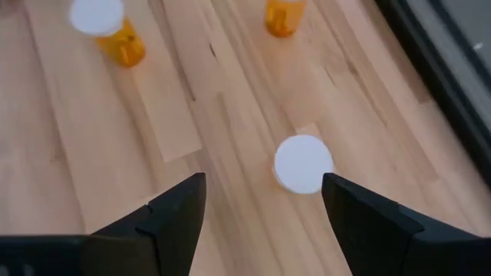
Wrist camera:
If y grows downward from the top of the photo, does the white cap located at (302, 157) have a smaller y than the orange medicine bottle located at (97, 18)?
no
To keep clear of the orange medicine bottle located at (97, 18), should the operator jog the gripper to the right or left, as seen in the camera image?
right
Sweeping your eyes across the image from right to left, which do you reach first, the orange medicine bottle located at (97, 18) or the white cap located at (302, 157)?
the white cap
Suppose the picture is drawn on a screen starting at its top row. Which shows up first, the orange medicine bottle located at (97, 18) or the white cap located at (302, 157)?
the orange medicine bottle
